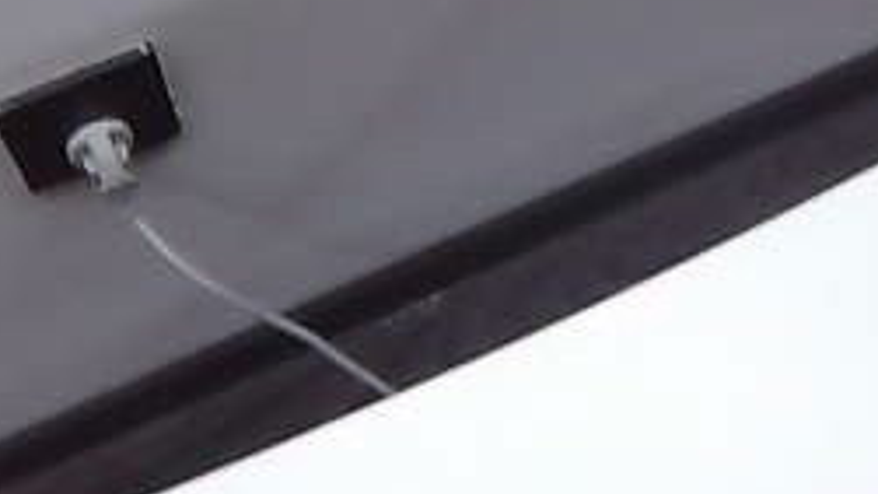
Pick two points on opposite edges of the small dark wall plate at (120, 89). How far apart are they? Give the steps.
Actual span: about 8.8 cm
Opposite edges: (9, 148), (170, 89)
Span in pixels = sqrt((170 - 9)^2 + (148 - 89)^2) = 171 px
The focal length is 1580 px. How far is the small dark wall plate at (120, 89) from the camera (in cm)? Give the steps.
Depth = focal length * actual span / span in pixels = 1580 * 8.8 / 171 = 81.3 cm
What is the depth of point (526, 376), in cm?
40.8
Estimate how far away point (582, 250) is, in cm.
114.2
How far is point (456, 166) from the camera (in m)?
1.039
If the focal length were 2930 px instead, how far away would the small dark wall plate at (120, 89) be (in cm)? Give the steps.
Depth = focal length * actual span / span in pixels = 2930 * 8.8 / 171 = 150.8 cm
